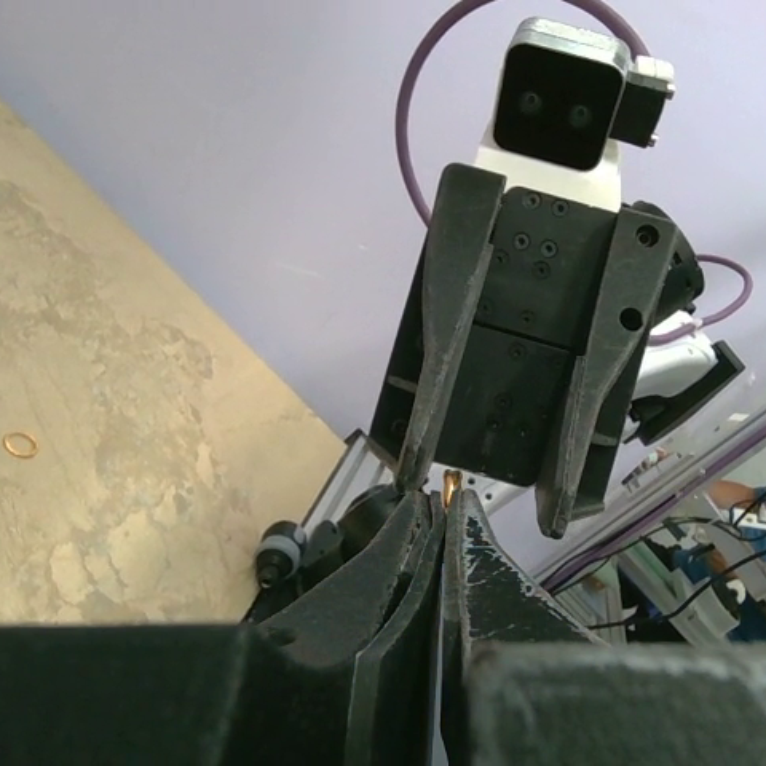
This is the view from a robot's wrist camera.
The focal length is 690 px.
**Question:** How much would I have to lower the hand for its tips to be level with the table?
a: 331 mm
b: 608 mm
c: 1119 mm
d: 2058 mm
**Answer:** a

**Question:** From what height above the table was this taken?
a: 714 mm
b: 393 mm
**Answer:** b

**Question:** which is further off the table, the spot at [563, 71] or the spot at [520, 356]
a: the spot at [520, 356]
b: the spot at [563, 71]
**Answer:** b

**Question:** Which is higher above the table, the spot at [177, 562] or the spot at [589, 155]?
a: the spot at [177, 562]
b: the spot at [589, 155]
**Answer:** b

